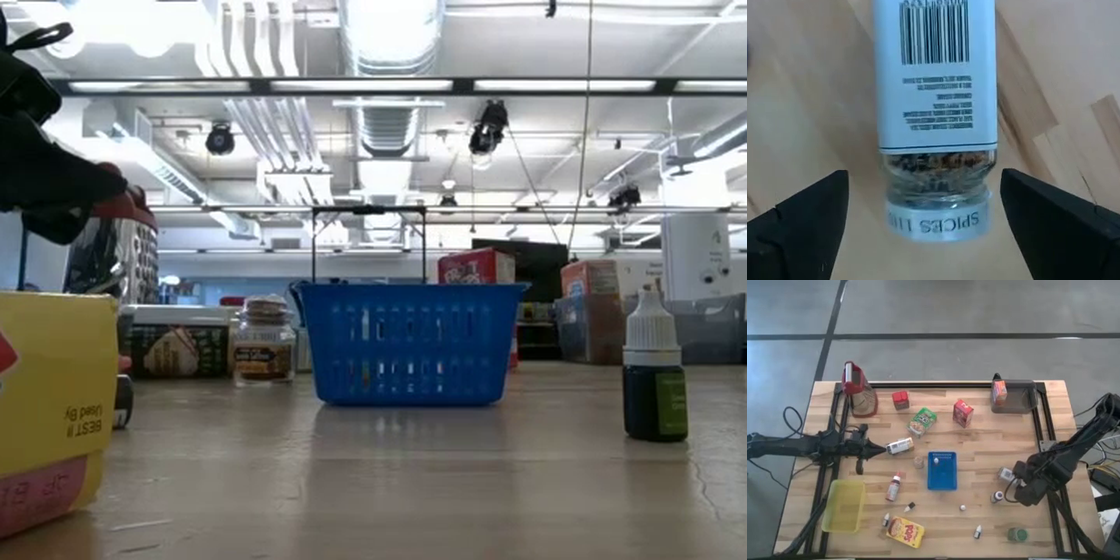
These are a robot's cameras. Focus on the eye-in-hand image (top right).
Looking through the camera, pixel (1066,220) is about 75 mm away.
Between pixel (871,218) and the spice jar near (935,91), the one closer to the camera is the spice jar near (935,91).
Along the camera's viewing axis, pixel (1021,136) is 150 mm out.
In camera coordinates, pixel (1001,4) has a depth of 140 mm.
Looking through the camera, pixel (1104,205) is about 159 mm away.
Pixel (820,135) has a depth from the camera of 143 mm.
